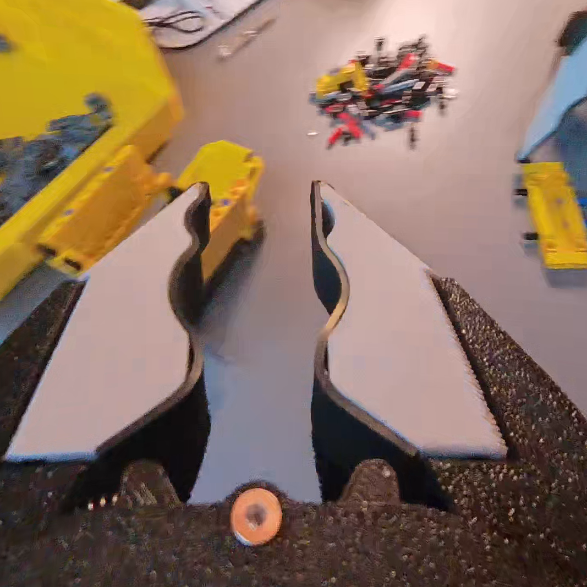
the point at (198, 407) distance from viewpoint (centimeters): 7.9
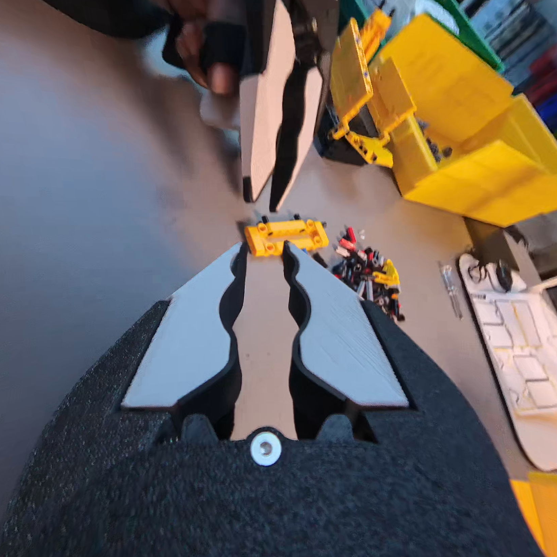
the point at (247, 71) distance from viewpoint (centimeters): 14.0
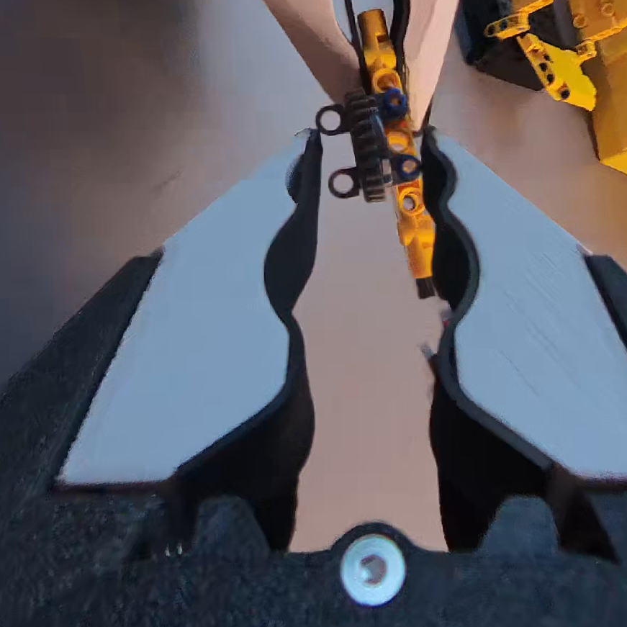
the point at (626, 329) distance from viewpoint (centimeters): 7.9
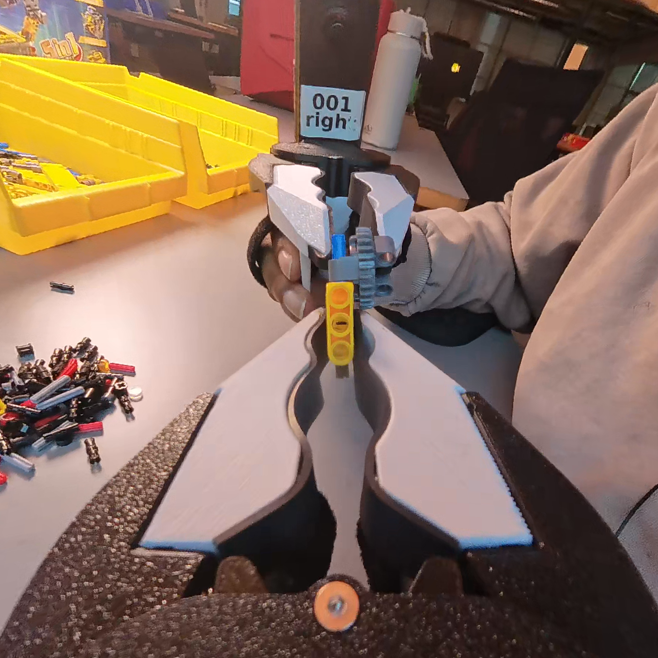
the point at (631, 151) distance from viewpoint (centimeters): 30.9
